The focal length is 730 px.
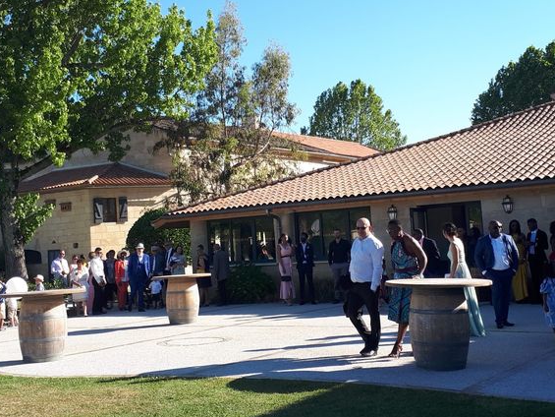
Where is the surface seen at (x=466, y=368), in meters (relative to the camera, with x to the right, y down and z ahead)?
(2.18, 1.84, 8.43)

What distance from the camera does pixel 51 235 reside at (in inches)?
1427

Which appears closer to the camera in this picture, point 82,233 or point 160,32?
point 160,32

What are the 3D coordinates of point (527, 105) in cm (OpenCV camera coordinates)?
(1732, -710, 5043)

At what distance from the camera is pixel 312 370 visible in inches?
351

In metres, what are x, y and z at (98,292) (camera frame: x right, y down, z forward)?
(-5.19, 2.44, 21.09)

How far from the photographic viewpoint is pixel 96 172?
118ft

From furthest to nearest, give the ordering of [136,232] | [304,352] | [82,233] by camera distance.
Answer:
[82,233] > [136,232] > [304,352]

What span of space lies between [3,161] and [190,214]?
7.71 m

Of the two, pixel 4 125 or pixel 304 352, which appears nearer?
pixel 304 352

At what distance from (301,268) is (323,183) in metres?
4.21

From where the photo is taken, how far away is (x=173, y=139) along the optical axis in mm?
34193

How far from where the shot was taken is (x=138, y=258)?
2058 cm

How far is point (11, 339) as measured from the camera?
15.4 meters

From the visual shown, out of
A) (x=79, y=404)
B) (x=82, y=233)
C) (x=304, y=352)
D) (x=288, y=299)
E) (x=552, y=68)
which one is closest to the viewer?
(x=79, y=404)

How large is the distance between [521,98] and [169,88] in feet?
106

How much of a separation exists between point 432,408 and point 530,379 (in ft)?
5.29

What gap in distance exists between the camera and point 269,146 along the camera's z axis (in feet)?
120

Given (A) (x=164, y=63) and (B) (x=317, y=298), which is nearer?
(B) (x=317, y=298)

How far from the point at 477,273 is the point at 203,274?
7099mm

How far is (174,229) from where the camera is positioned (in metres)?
29.8

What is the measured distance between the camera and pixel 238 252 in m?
23.1

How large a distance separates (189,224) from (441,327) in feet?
58.9
